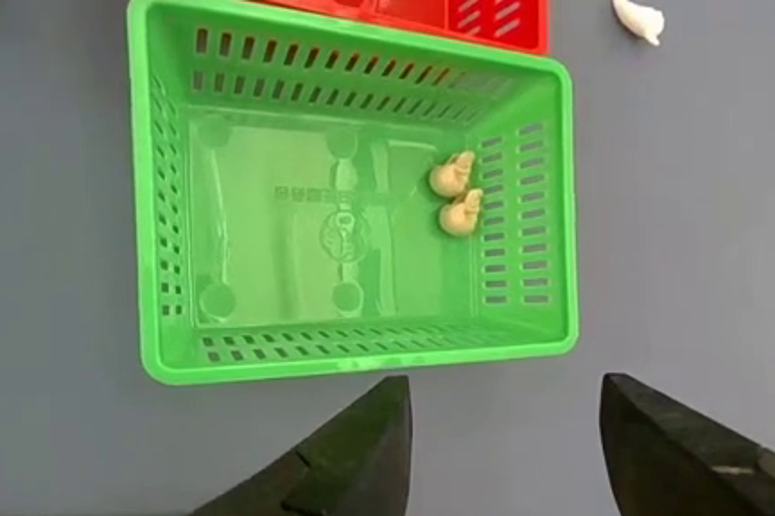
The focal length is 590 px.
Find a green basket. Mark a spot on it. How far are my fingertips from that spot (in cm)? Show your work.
Where the fingertips would meet: pixel (503, 413), depth ≈ 10.9 cm
Green basket: pixel (348, 208), depth ≈ 24.4 cm
Ahead = object depth - fingertip depth = 24.4 - 10.9 = 13.5 cm
Right of the fingertips ≈ -5.2 cm
Down from the fingertips ≈ -6.3 cm
Total distance = sqrt(ahead^2 + right^2 + down^2) = sqrt(13.5^2 + (-5.2)^2 + (-6.3)^2) = 15.8 cm
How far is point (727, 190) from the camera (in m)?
0.351
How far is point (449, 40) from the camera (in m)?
0.204
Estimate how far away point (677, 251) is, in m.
0.331
